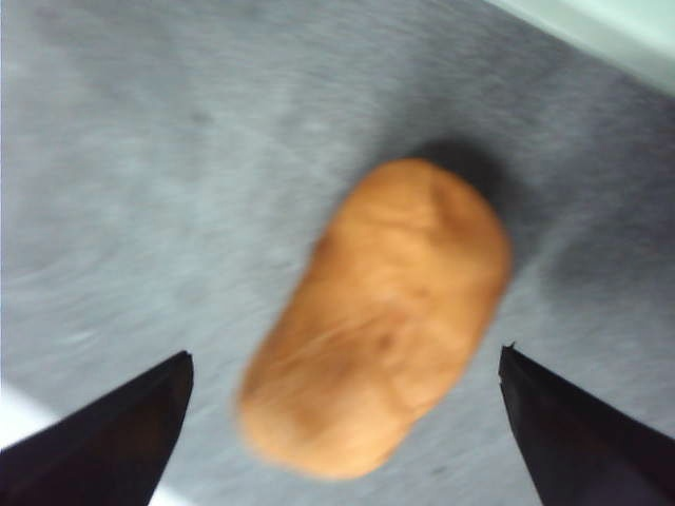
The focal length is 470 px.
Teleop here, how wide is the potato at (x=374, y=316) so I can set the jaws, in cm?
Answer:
4.8
